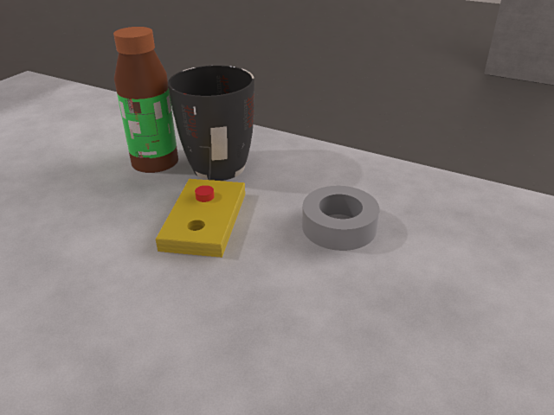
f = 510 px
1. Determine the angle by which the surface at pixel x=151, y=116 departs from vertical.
0°
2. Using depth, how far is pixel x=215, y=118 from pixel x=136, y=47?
8.3 centimeters
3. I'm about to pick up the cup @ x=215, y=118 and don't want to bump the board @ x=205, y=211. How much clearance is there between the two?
1.3 centimeters
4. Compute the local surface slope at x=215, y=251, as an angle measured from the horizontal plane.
90°
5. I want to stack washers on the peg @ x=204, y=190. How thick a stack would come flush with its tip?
0.6 centimeters
